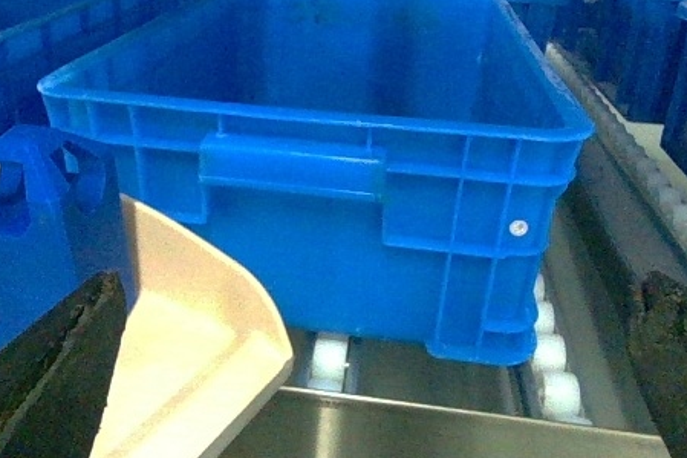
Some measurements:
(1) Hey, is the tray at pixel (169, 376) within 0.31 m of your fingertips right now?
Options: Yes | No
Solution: Yes
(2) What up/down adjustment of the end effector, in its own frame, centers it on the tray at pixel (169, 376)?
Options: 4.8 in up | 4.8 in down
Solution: 4.8 in down
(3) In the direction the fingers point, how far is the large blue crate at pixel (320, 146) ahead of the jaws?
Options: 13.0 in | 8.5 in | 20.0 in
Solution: 8.5 in
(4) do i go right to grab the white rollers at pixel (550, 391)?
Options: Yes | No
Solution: Yes
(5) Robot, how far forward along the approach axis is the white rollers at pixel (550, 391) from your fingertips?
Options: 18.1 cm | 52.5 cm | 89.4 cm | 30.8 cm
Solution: 18.1 cm
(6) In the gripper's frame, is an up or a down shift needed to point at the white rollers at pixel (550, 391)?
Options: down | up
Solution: down
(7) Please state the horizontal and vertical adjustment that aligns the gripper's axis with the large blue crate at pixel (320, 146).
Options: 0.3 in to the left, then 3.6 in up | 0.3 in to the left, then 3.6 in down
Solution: 0.3 in to the left, then 3.6 in down
